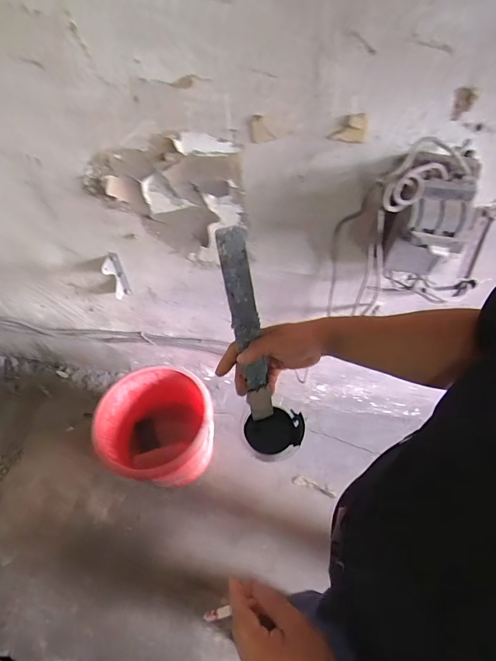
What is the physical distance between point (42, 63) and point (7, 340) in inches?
52.07

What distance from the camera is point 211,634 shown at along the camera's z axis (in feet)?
3.659

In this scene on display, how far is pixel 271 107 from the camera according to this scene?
0.644m

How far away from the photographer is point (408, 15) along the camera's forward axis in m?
0.505

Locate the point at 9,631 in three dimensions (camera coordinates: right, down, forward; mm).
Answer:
(-774, 981, 1168)

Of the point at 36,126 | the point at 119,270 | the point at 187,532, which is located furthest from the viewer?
the point at 187,532

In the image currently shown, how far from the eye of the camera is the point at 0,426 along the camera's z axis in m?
1.571

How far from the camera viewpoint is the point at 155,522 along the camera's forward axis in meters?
1.277

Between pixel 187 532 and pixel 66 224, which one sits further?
pixel 187 532

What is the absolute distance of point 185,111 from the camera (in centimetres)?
68.1

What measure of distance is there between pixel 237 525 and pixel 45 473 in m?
0.798

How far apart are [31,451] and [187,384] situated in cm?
77.3

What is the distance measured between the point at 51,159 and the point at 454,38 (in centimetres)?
80.3

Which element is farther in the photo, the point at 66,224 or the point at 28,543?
the point at 28,543

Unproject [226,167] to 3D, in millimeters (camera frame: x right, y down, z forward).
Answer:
(-46, -345, 758)

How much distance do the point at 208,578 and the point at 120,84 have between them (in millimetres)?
1385

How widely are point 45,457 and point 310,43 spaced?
1.611 meters

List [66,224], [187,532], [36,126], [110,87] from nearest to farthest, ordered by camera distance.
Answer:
[110,87] < [36,126] < [66,224] < [187,532]

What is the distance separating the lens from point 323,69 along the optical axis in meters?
0.589

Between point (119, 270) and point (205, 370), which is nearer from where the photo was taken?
point (119, 270)

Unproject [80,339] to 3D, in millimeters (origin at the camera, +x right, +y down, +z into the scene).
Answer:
(-685, 38, 1471)

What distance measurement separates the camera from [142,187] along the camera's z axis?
829mm

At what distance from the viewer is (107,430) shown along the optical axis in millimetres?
1222
